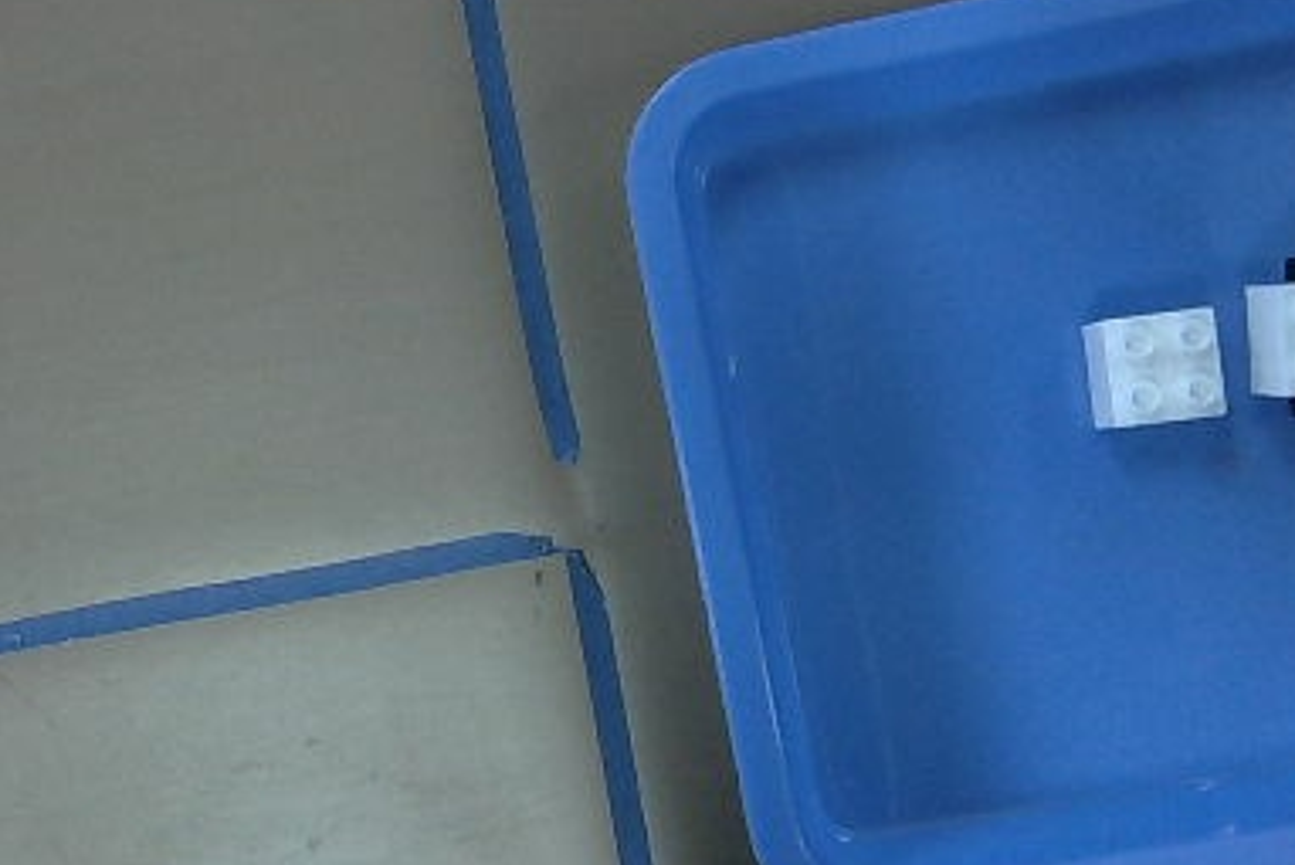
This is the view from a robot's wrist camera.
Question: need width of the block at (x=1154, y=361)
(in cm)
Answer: It measures about 3.6cm.

